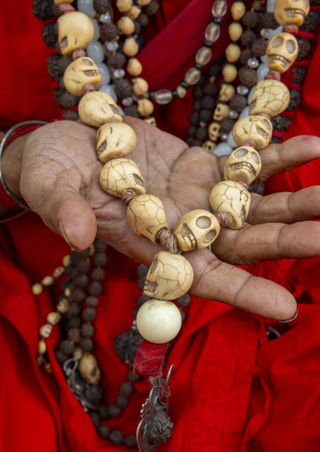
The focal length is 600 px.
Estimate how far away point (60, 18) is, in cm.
35.2
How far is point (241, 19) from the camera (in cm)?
38.7
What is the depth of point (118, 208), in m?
0.312
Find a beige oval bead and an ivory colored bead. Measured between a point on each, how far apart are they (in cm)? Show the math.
Beige oval bead: pixel (231, 201), depth ≈ 29.8 cm
Ivory colored bead: pixel (147, 217), depth ≈ 28.7 cm
Offset across the image ≈ 4.3 cm
Depth offset = 29.8 − 28.7 = 1.1 cm
Straight-line distance = √(offset across the image² + depth offset²) = √(4.3² + 1.1²) = 4.4 cm
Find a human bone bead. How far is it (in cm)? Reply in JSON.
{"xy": [168, 276], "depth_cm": 27.4}
